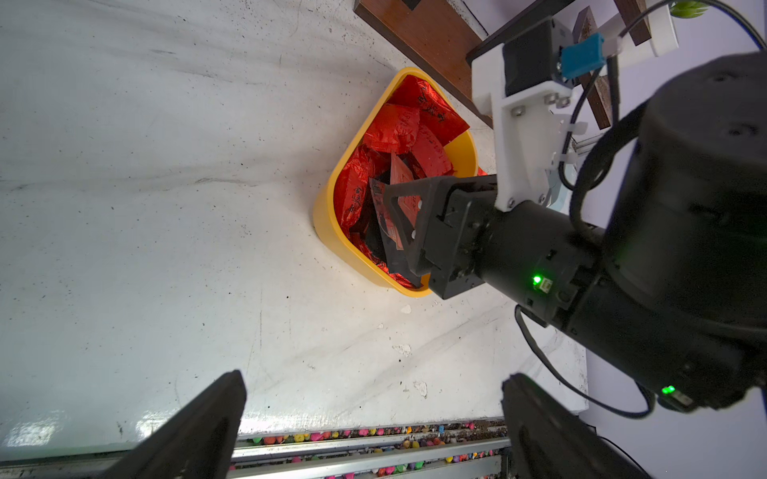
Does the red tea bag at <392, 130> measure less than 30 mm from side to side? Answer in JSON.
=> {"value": false}
